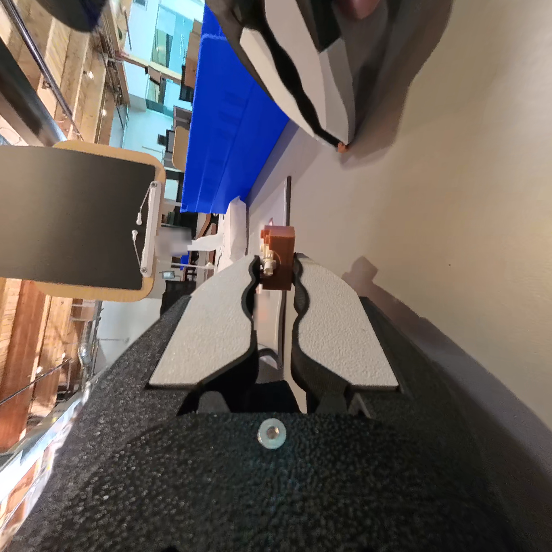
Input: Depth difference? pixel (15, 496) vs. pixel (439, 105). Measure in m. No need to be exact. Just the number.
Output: 3.59
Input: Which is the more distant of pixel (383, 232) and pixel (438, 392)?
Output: pixel (383, 232)
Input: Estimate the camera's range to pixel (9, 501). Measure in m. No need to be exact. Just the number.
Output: 3.59
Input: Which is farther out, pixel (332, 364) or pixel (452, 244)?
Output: pixel (452, 244)
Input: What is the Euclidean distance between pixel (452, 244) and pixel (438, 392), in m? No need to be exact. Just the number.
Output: 0.06
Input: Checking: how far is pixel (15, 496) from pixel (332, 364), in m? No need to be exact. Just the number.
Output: 6.55
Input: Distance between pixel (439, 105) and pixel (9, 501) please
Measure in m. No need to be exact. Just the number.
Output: 6.53
